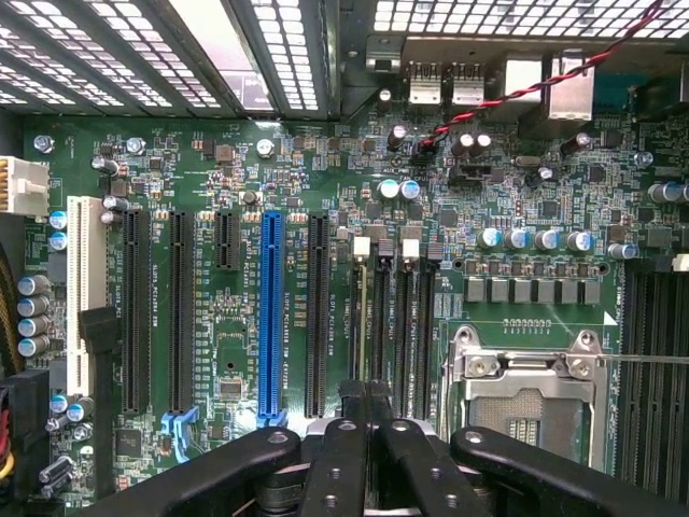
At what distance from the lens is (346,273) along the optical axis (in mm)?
193

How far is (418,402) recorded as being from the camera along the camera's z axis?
194mm

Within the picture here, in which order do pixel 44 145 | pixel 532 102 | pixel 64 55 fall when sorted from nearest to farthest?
pixel 64 55, pixel 532 102, pixel 44 145

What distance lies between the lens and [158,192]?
192 millimetres

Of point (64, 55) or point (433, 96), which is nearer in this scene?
point (64, 55)

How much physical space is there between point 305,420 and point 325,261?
0.074 meters

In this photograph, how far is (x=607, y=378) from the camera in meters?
0.194

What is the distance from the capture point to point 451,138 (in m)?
0.190

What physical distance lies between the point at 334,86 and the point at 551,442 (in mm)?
182

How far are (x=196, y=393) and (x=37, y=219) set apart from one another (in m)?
0.106

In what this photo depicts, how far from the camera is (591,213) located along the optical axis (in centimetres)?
19.2

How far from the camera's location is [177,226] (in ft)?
0.611

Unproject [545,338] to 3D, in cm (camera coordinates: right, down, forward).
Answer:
(9.3, 3.4, 19.4)

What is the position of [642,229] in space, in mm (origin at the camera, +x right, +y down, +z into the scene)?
(137, -15, 192)

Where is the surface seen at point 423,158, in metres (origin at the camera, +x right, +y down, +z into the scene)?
(0.036, -0.047, 0.188)

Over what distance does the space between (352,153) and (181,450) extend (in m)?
0.152

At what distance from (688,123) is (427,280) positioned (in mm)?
140

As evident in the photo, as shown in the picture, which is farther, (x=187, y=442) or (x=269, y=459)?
(x=187, y=442)

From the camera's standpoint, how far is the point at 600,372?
192 millimetres

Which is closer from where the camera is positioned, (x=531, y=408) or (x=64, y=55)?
(x=64, y=55)

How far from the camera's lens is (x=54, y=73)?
145 mm

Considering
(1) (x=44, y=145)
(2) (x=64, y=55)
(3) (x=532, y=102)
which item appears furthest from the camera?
(1) (x=44, y=145)

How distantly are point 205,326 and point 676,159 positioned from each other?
0.753ft
